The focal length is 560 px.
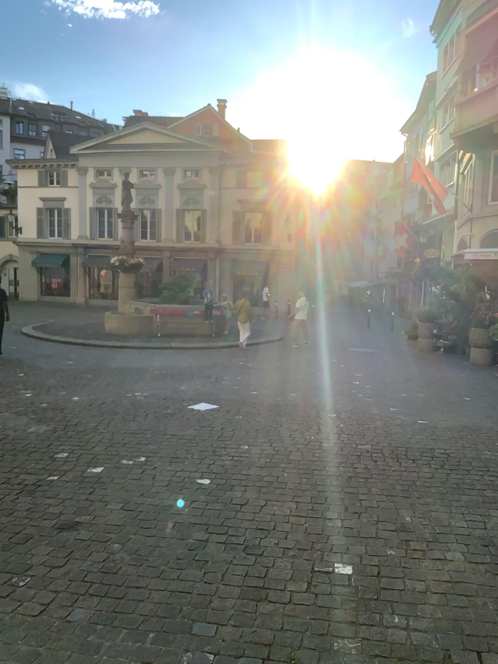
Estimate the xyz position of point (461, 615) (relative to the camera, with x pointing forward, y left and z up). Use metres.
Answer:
(2.35, -0.90, -1.23)

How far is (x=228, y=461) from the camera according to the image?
4.35 meters

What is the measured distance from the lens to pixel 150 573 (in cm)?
265

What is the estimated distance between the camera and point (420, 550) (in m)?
2.93

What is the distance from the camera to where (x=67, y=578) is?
2605 mm

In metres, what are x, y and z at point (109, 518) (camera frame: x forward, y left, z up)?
(3.27, 0.82, -1.14)

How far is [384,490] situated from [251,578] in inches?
57.8

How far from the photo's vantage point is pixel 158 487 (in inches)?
148

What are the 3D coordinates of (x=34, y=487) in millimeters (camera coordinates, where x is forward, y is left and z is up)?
(3771, 1453, -1105)

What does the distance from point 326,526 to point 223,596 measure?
92 cm

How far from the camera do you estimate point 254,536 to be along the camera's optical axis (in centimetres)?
304

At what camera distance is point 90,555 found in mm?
2828

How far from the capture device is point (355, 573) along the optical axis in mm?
2672

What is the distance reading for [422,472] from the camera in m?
4.13
